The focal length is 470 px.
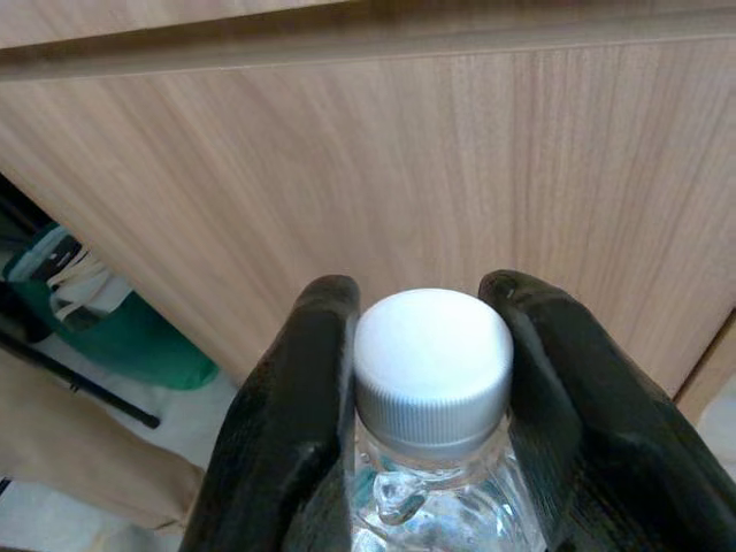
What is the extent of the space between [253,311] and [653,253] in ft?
1.362

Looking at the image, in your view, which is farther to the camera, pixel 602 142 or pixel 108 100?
pixel 108 100

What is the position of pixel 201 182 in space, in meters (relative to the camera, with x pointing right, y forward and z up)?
(-0.117, 0.337, 0.060)

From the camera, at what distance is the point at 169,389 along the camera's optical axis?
1.027 m

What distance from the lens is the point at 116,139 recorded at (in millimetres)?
334

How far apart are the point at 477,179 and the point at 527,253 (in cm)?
6.1

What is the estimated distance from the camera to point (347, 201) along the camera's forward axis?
0.287 m

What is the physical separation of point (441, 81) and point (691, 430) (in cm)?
16.6

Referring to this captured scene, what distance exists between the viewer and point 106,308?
0.888m

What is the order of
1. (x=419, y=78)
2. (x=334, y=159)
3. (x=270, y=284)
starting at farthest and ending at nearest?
(x=270, y=284)
(x=334, y=159)
(x=419, y=78)

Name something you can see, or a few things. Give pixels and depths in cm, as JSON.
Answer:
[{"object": "white cap", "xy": [435, 347], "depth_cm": 7.5}]

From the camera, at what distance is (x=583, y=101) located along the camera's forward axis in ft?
0.583

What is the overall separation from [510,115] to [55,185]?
0.438 m

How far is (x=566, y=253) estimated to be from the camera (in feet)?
0.833

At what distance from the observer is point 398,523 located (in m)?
0.094

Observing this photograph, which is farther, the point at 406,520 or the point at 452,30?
the point at 452,30

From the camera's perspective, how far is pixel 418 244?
297 millimetres

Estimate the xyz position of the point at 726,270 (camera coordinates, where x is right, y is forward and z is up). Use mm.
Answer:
(176, 222, -3)
